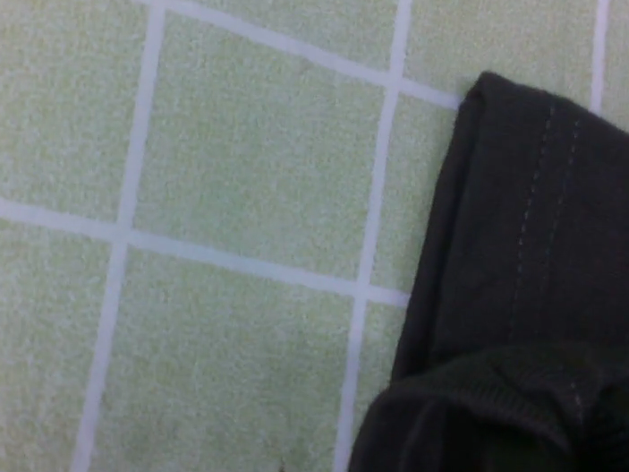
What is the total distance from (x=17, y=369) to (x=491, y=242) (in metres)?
0.087

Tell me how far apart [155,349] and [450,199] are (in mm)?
62

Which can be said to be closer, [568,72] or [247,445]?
[247,445]

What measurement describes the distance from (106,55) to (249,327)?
0.163 ft

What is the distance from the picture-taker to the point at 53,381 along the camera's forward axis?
0.117 meters

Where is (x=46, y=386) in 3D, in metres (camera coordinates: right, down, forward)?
(-0.040, 0.022, 0.117)

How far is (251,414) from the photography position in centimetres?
13.2

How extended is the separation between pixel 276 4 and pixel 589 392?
8.0cm

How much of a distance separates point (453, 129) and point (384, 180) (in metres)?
0.019

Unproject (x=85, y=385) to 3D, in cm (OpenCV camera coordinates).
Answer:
(-3.5, 2.3, 12.0)

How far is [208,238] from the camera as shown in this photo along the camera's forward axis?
0.131 metres

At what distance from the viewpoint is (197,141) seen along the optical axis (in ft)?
0.433

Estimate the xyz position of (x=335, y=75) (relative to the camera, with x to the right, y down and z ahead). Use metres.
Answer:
(0.004, -0.029, 0.145)

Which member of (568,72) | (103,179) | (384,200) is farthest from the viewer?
(568,72)

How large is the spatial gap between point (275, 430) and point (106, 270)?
39 mm

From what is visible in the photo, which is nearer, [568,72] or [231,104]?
[231,104]

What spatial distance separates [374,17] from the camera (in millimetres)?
150

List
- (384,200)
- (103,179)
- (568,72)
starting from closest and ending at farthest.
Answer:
(103,179), (384,200), (568,72)

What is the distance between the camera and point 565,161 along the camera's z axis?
163 mm

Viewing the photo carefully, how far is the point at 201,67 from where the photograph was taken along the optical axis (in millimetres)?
133

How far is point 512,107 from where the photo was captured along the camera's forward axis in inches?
6.21

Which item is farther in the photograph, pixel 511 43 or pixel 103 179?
pixel 511 43

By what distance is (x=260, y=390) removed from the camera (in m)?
0.133
